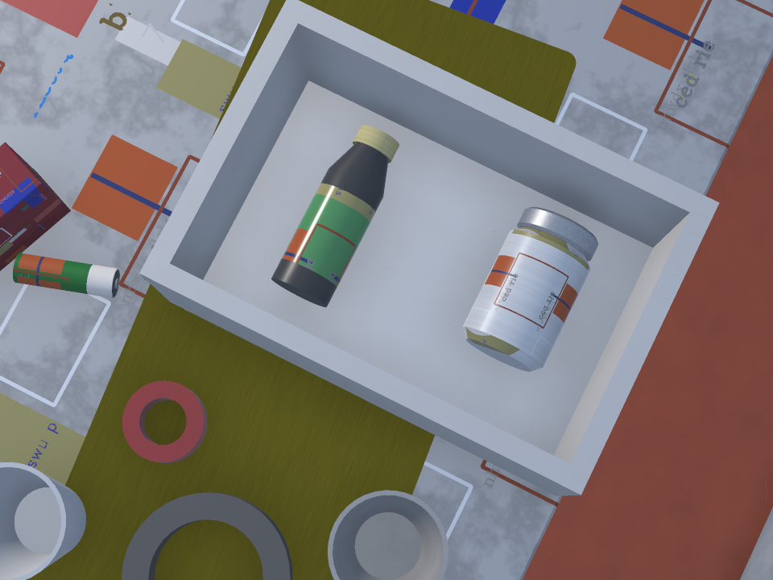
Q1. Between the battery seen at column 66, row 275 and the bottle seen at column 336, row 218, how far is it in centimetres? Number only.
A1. 19.2

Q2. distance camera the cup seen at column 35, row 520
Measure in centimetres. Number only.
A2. 91.9

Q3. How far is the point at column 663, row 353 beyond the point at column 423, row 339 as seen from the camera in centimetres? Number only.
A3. 90.3

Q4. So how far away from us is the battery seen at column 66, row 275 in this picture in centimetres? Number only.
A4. 92.9

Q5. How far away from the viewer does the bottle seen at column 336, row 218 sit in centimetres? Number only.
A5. 90.9

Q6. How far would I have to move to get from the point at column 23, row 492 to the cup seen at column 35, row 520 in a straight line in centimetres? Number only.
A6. 2.2

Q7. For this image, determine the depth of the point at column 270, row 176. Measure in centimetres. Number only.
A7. 95.7

